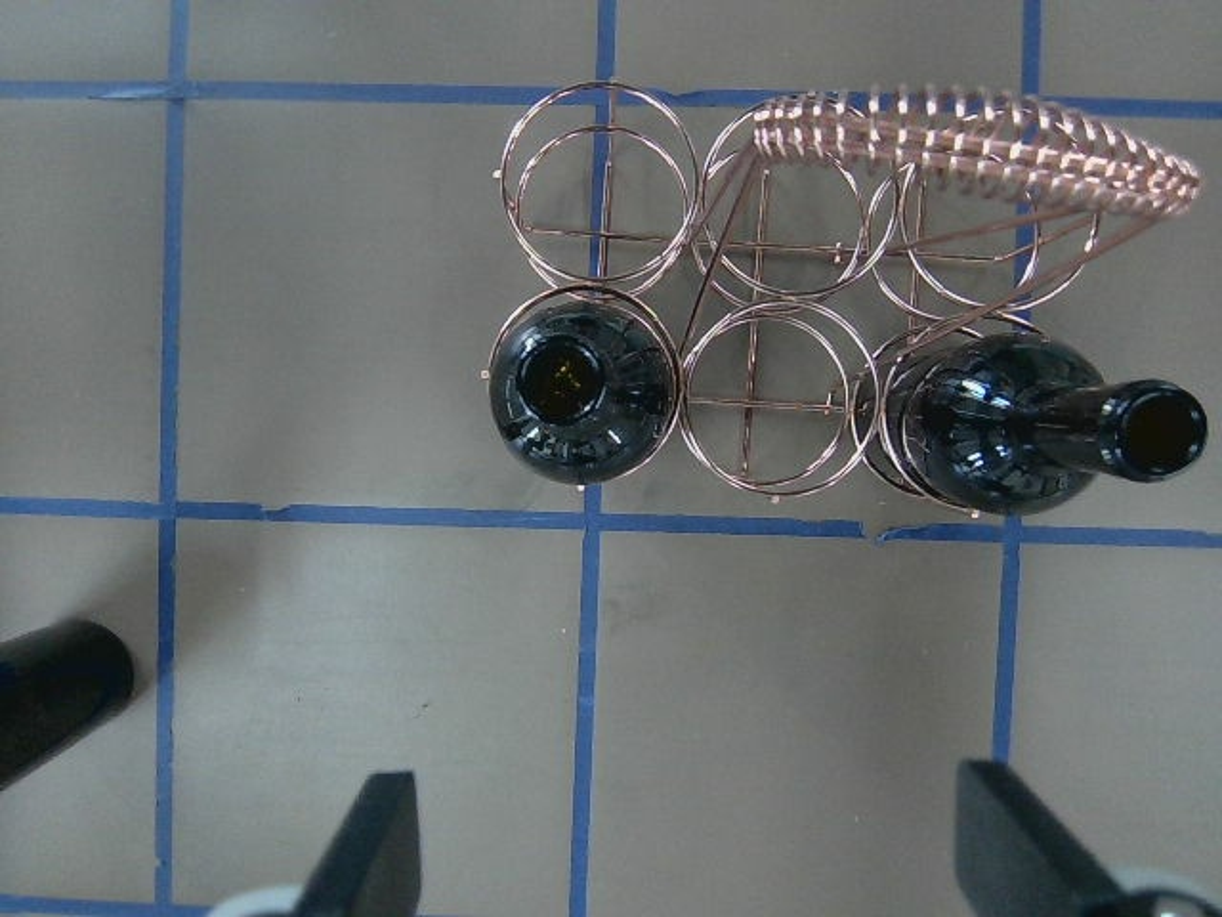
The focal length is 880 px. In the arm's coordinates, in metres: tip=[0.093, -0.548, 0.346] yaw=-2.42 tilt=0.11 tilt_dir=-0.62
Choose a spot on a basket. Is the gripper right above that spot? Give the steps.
Basket: pixel (955, 142)
Going straight down, the gripper lands at: (655, 569)
Error right in the image ~ 0.056 m
Error up in the image ~ 0.120 m
Image right, in the arm's axes = (cos(yaw), sin(yaw)) = (cos(-2.42), sin(-2.42)) = (-0.751, -0.661)
Image up, in the arm's axes = (-sin(yaw), cos(yaw)) = (0.661, -0.751)
Move = error right * image right + error up * image up = 0.056 * (-0.751, -0.661) + 0.120 * (0.661, -0.751) = (0.037, -0.127) m
Target = tip + move = (0.093, -0.548) + (0.037, -0.127) = (0.130, -0.675) m
Length of the move = sqrt(0.037**2 + (-0.127)**2) = 0.132 m
Lined up (within 0.02 m)? 0.132 >= 0.02, so no
